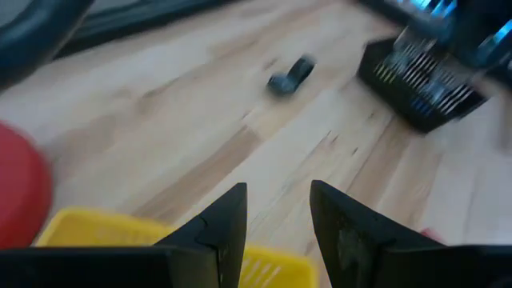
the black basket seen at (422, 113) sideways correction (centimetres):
20.0 right
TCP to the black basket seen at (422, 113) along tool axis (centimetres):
22.9
